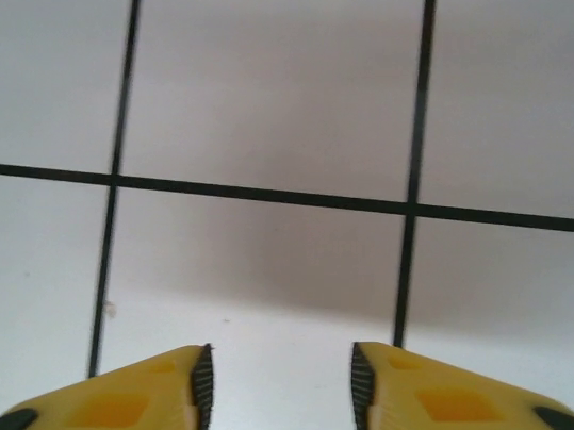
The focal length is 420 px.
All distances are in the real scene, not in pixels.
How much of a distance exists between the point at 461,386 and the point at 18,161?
0.507ft

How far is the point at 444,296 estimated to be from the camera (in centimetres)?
13.2

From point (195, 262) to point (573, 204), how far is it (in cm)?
11.9

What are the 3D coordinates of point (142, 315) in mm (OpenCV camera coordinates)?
(-49, 34, 141)

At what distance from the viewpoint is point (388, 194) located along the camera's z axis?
0.440 feet

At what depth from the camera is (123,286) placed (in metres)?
0.142

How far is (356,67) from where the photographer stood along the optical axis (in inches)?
5.37

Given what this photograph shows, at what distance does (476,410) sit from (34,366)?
0.467ft

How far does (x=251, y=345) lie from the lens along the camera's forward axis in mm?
137

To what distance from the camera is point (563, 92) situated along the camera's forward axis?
130 millimetres

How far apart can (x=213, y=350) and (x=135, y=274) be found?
37mm

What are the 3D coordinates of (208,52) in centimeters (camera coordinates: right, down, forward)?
(-2.7, -5.5, 14.1)

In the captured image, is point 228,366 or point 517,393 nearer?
point 517,393

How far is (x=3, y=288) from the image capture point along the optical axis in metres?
0.146

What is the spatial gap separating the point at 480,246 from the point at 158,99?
116mm

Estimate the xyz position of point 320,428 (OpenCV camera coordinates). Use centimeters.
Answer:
(1.0, 6.8, 13.4)

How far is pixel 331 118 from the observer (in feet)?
0.448

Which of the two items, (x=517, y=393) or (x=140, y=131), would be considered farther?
(x=140, y=131)

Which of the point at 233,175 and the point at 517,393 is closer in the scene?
the point at 517,393

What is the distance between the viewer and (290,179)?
0.137 meters

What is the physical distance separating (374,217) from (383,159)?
0.019 metres
